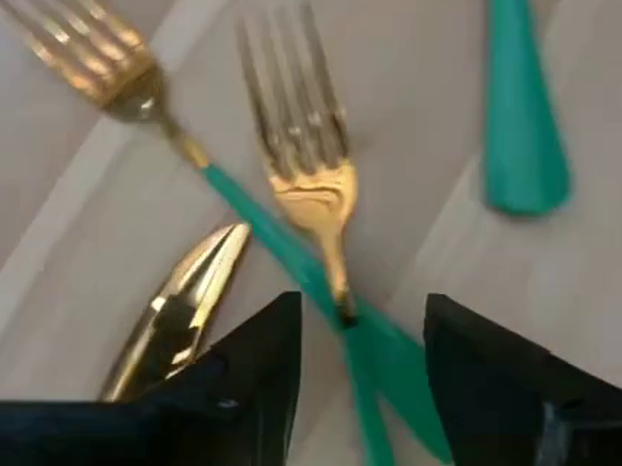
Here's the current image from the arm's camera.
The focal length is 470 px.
Please tell me the depth of the spot at (165, 64) as seen from the camera. Answer: 13 cm
The spot at (525, 332) is how far from the camera? Answer: 12 cm
Who is nearer to the camera, the spot at (278, 16) or the spot at (475, 405)? Answer: the spot at (475, 405)
